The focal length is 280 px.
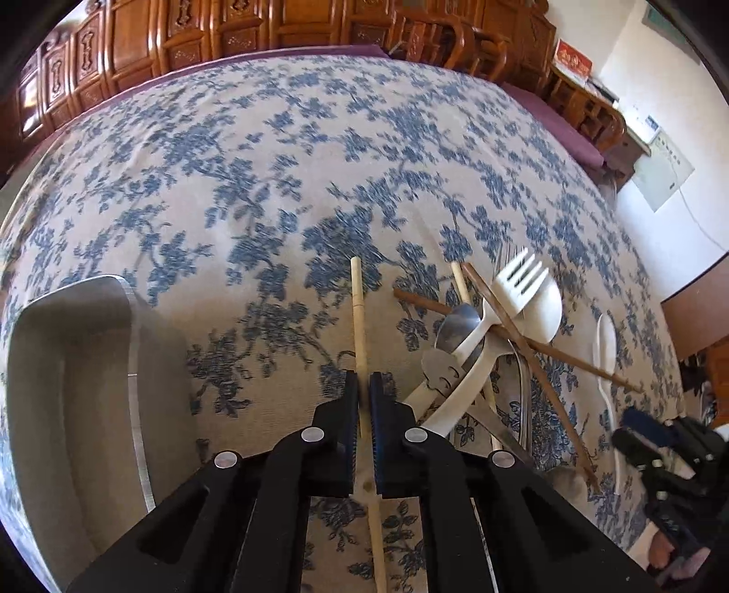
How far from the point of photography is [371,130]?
0.772 feet

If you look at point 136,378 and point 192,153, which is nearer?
point 136,378

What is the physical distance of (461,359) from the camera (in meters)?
0.137

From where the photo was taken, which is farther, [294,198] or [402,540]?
[294,198]

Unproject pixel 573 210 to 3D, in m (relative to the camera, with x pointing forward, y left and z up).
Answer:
(0.249, -0.249, 0.118)

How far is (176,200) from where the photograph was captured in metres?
0.170

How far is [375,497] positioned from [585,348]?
0.190 m

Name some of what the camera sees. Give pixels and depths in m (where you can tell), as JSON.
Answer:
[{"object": "pale bamboo chopstick", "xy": [358, 310], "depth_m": 0.143}, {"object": "metal spoon", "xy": [455, 326], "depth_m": 0.147}, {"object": "white plastic fork", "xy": [515, 283], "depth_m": 0.153}, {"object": "grey metal tray", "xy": [68, 365]}, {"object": "lone white plastic spoon", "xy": [604, 346]}]

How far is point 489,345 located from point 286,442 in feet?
0.379

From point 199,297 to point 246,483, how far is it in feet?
0.380

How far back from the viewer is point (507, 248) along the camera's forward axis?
0.644 feet

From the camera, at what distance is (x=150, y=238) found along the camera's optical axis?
15.4 centimetres

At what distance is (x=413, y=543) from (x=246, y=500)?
10.0 centimetres

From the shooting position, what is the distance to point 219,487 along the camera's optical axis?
0.055m

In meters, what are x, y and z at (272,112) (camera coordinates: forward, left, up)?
(0.233, 0.098, 0.211)

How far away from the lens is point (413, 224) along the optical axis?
18.8 cm

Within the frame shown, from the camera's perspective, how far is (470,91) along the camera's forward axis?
0.358 m
